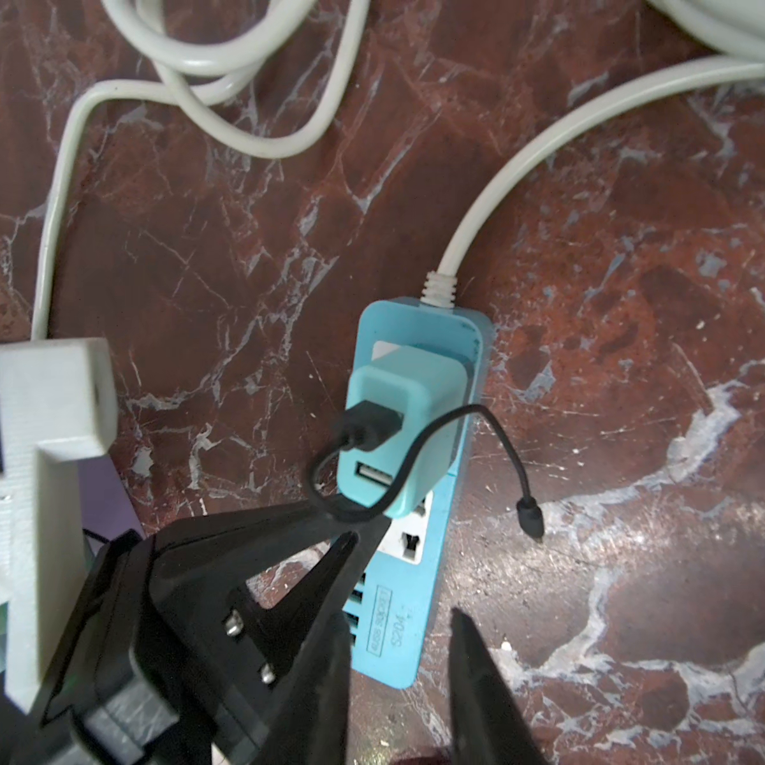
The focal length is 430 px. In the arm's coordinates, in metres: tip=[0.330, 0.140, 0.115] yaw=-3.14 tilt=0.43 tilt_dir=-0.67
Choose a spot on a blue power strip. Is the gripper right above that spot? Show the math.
Blue power strip: at (387, 609)
Where the gripper would land: (479, 457)
Error right in the picture ≈ -0.032 m
Error up in the picture ≈ -0.060 m
Picture right, in the arm's axes = (cos(yaw), sin(yaw)) = (cos(-3.14), sin(-3.14)) = (-1.000, -0.002)
Picture up, in the arm's axes = (-sin(yaw), cos(yaw)) = (0.002, -1.000)
Move = error right * picture right + error up * picture up = -0.032 * (-1.000, -0.002) + (-0.060) * (0.002, -1.000) = (0.032, 0.060) m
Goal = tip + move = (0.330, 0.140) + (0.032, 0.060) = (0.362, 0.200) m
Distance to move = sqrt(0.032^2 + 0.060^2) = 0.068 m
Lined up (within 0.02 m)? 0.068 >= 0.02, so no
